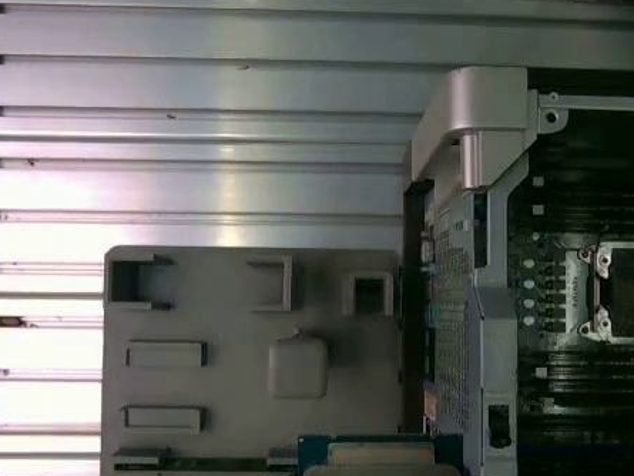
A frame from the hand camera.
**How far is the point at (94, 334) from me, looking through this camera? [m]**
0.425 m.

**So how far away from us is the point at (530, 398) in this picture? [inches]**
15.4 in.

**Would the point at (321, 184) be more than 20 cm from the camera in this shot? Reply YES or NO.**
YES.

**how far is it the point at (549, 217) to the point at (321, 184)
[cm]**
17.1 cm.

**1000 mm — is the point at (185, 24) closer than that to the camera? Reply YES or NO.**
YES.

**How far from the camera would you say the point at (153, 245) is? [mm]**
429 mm.

